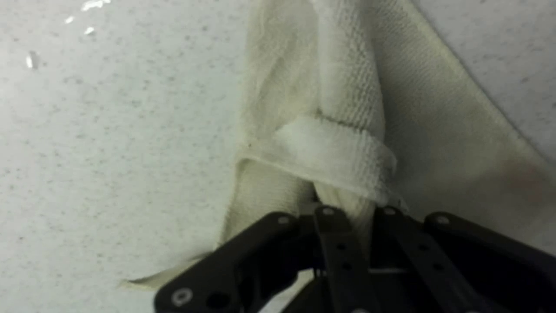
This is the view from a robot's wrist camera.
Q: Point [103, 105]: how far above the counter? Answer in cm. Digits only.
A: 0.0
